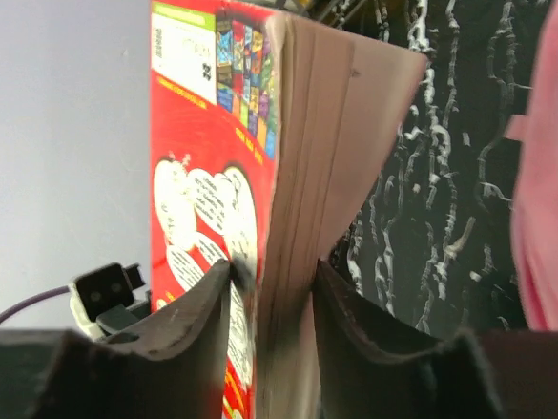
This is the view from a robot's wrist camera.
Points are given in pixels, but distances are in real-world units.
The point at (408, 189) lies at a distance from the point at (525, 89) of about 12 cm.
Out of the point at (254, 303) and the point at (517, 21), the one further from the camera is the point at (517, 21).
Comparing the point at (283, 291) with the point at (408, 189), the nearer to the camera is the point at (283, 291).
